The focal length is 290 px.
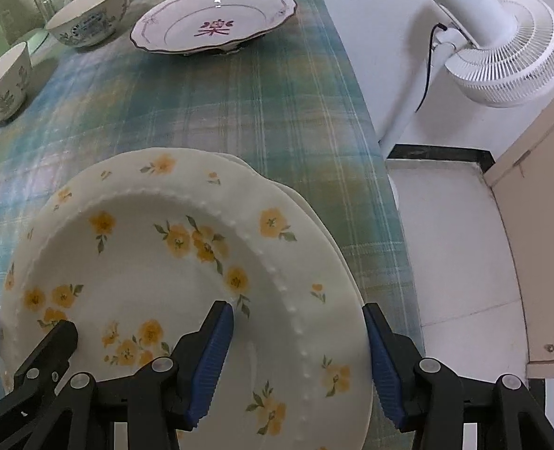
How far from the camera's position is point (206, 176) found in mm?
125

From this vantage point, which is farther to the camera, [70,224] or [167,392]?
[70,224]

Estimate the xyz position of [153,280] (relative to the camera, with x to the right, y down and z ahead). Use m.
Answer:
(-0.062, 0.027, 0.135)

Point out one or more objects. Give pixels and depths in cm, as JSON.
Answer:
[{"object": "white fan", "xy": [498, 48], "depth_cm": 31.9}, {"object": "plaid tablecloth", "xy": [212, 100], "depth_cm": 22.0}]

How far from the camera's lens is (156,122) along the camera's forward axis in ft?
0.699

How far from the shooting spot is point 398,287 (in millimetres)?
160

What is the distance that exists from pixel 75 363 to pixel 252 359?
10.6 centimetres

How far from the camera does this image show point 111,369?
12.2 cm

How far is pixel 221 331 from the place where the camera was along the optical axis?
101mm

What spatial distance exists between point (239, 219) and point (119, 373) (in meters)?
0.104

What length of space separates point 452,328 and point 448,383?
3.174 ft

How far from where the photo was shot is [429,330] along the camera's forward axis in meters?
0.808

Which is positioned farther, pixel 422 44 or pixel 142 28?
pixel 422 44

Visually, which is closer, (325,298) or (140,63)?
(325,298)

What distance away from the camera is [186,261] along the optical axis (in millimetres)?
134

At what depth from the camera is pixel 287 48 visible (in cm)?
25.0

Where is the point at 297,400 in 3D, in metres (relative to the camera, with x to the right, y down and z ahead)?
(0.007, 0.064, 0.092)

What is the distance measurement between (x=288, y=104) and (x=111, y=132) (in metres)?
0.152
